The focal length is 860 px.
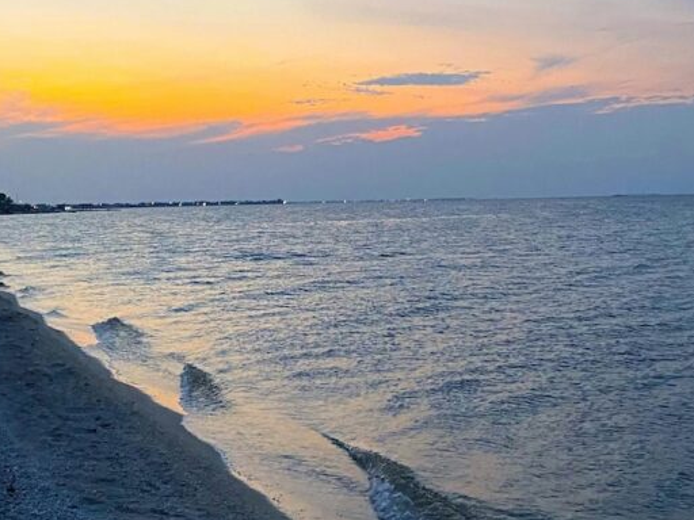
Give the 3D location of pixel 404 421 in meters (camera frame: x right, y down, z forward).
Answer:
(1.05, 2.87, 15.63)

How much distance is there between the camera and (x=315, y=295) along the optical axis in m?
37.3

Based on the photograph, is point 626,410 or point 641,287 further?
point 641,287

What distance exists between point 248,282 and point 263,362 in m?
23.2

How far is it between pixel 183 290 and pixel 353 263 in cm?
1737

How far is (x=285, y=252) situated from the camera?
71.1 metres

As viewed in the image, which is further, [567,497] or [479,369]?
[479,369]

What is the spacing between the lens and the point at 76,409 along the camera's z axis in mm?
15475

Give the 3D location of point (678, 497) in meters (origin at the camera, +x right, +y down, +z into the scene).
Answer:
(4.27, 3.06, 11.07)

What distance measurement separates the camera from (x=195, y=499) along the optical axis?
10.8 m

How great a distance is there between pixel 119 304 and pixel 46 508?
28060 mm

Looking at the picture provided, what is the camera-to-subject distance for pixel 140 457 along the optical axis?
41.1 ft

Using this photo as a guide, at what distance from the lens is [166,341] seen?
87.0ft

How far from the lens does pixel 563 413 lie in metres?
15.5

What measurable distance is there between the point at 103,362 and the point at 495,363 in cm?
973

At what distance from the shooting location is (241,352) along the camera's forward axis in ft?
78.1

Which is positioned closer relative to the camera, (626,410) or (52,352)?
(626,410)

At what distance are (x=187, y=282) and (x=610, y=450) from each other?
1380 inches

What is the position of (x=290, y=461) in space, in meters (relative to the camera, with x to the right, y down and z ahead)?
(-0.83, 3.04, 13.53)

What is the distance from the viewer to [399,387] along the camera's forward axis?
18411 mm

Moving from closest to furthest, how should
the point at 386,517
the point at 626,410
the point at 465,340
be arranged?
the point at 386,517 < the point at 626,410 < the point at 465,340

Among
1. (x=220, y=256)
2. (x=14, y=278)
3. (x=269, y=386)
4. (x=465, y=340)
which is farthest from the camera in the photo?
(x=220, y=256)

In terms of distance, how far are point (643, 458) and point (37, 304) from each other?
29741mm
